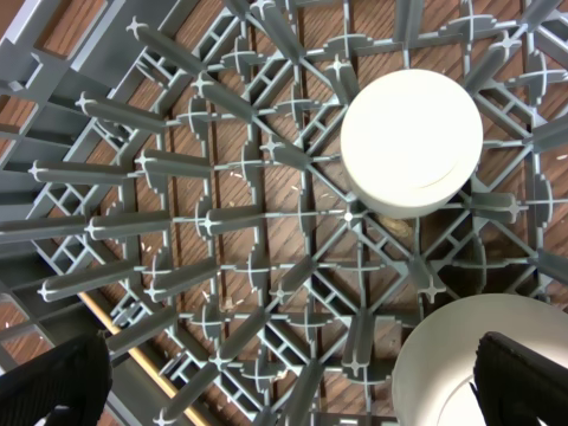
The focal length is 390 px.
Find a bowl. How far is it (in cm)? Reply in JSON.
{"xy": [555, 335], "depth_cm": 17.4}
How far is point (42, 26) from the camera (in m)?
0.22
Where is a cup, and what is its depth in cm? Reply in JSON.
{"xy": [410, 142], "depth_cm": 15.8}
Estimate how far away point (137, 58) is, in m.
0.29
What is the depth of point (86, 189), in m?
0.32
